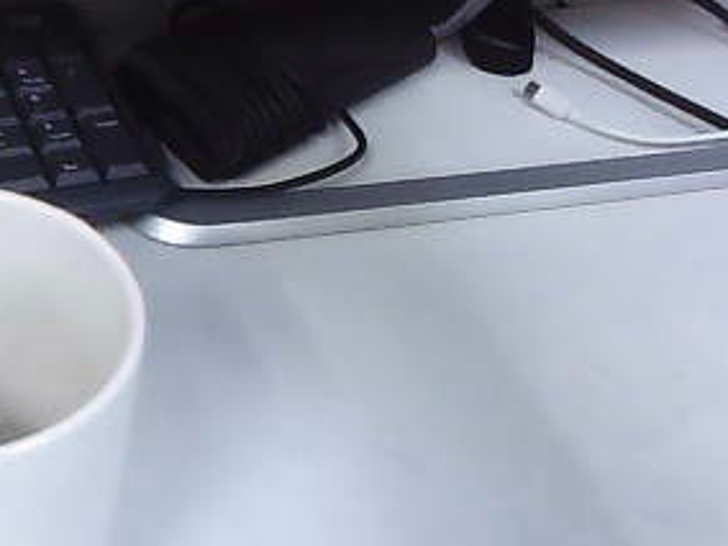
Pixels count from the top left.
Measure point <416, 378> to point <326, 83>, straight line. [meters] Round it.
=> 0.15
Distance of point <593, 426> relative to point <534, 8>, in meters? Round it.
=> 0.26
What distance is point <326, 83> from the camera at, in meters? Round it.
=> 0.50
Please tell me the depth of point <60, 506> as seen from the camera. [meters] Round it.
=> 0.23
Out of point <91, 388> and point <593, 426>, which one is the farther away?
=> point <593, 426>
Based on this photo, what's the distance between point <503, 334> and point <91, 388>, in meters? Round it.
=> 0.22
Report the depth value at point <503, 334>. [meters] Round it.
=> 0.45
